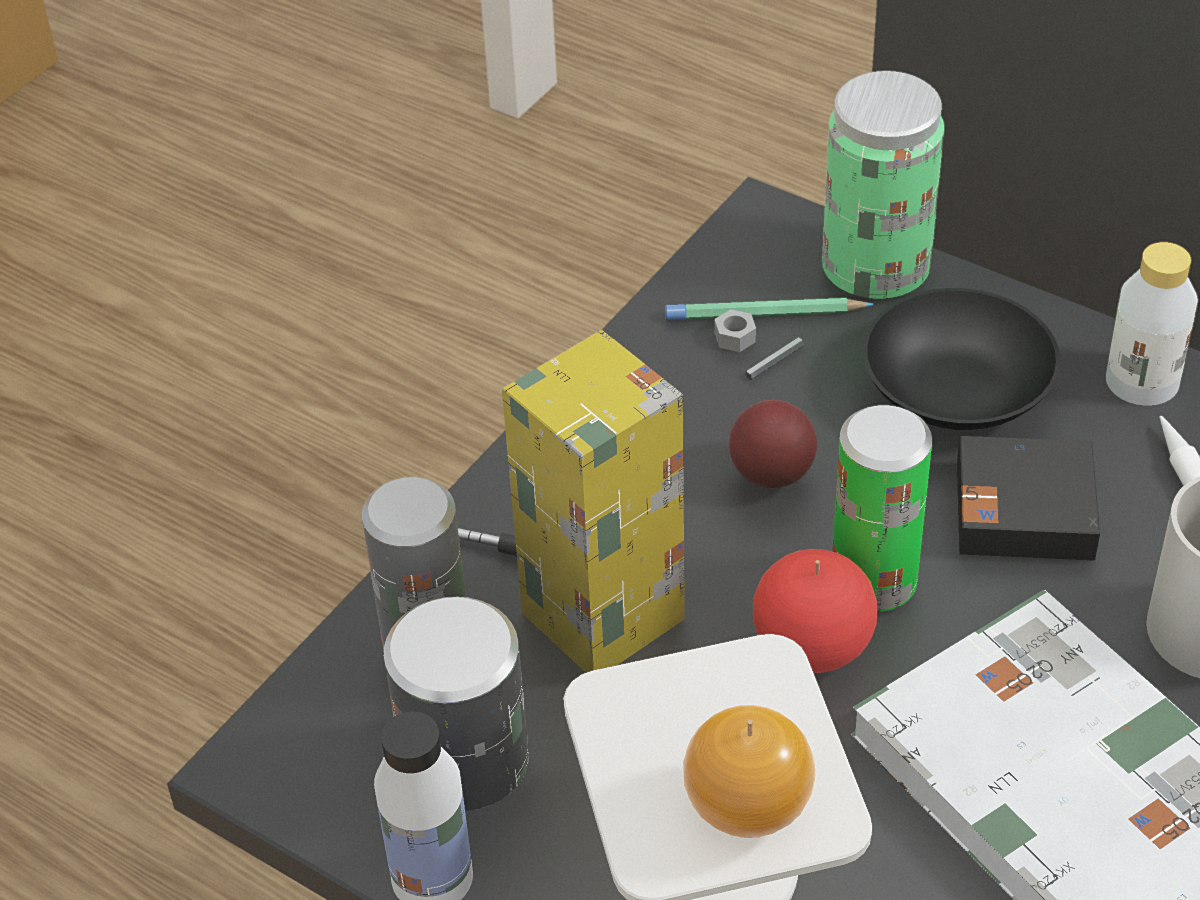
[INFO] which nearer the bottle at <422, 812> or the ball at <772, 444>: The bottle.
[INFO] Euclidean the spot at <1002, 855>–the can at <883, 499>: 21 centimetres.
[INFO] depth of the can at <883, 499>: 129 centimetres.
